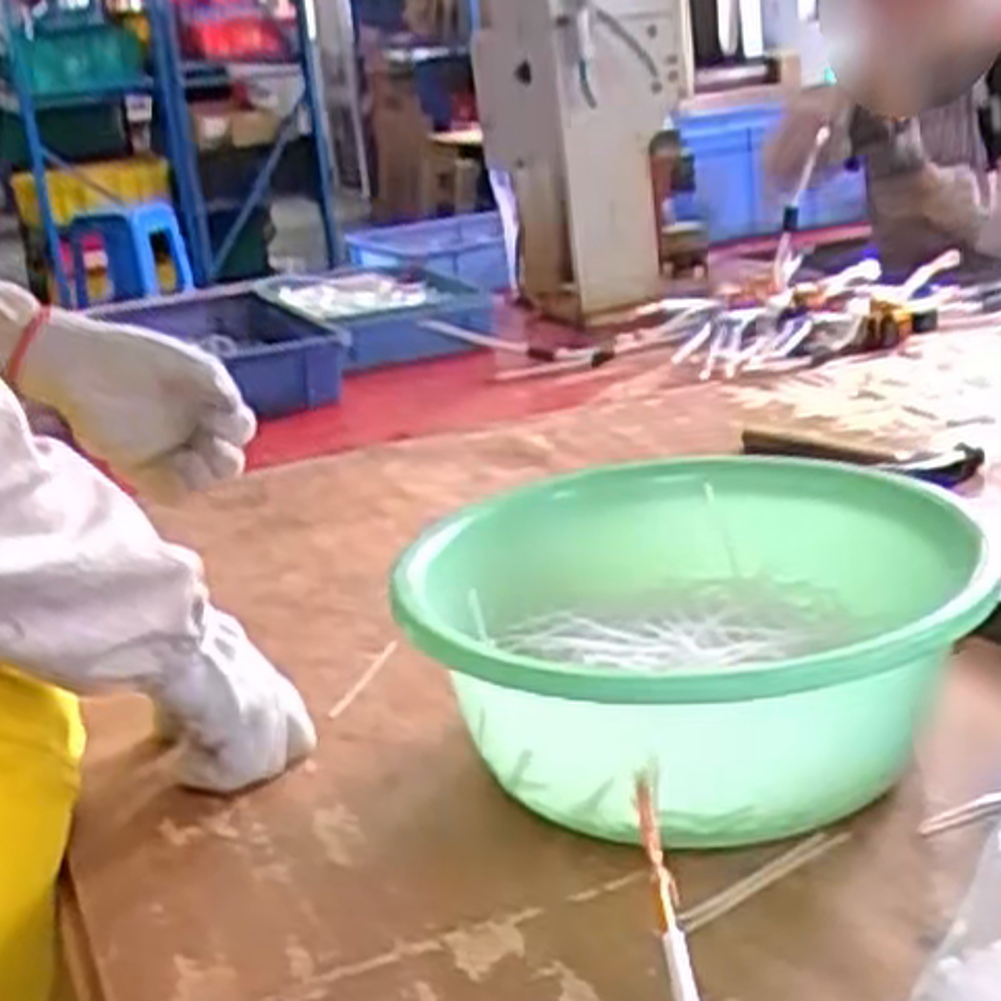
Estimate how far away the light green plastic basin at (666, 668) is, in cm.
79.9
